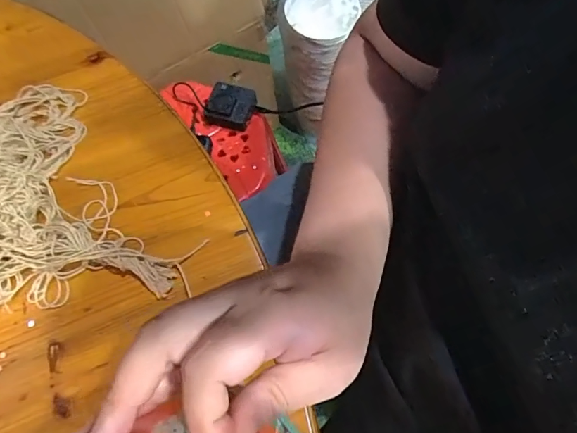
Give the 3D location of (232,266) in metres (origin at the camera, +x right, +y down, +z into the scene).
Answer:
(-0.051, 0.045, 0.383)

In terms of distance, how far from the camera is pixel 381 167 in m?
0.32

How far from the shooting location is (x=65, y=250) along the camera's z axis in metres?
0.38

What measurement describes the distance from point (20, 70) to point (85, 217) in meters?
0.20

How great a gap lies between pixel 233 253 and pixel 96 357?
14.1 cm

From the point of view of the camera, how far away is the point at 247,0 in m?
1.17

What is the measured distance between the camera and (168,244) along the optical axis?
39.0cm

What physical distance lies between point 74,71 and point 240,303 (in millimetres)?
383

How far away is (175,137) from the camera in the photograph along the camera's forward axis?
422 mm

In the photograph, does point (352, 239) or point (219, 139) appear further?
point (219, 139)

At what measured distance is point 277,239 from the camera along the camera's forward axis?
526 millimetres

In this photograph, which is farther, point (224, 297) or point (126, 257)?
point (126, 257)

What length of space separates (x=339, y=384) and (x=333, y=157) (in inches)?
7.16

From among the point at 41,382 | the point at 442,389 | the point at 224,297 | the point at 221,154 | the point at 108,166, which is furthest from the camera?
the point at 221,154

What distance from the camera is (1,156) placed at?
395 millimetres

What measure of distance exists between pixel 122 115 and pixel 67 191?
97mm

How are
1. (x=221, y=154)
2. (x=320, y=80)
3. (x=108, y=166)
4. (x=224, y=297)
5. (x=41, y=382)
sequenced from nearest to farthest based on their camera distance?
(x=224, y=297)
(x=41, y=382)
(x=108, y=166)
(x=221, y=154)
(x=320, y=80)

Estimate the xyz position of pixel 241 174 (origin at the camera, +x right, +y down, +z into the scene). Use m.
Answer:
(-0.080, -0.074, 0.721)

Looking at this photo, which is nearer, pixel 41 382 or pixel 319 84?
pixel 41 382

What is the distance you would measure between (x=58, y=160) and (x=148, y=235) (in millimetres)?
125

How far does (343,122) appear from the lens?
35.7cm

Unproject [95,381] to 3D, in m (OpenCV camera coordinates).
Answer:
(-0.157, 0.134, 0.352)

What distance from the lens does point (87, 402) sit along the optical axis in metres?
0.35
